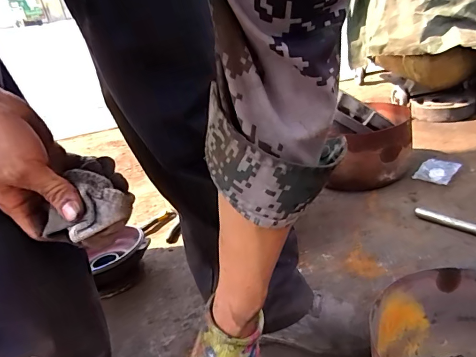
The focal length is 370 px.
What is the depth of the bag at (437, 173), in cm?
106.9
